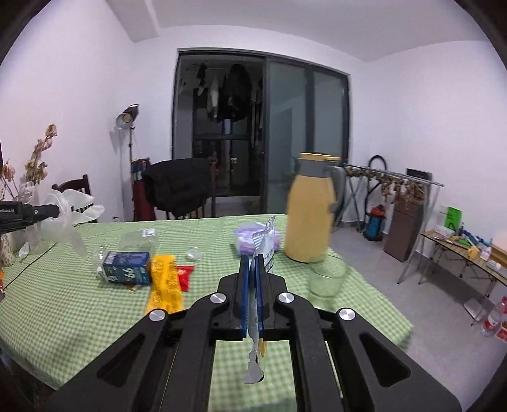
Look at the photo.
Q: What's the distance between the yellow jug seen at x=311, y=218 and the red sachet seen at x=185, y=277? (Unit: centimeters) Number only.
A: 35.7
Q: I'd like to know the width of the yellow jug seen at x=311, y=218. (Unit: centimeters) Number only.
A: 13.1
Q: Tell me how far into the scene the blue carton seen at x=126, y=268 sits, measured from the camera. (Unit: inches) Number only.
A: 14.8
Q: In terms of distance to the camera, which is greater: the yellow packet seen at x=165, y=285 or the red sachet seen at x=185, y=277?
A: red sachet
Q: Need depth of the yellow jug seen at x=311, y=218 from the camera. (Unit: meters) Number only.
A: 0.509
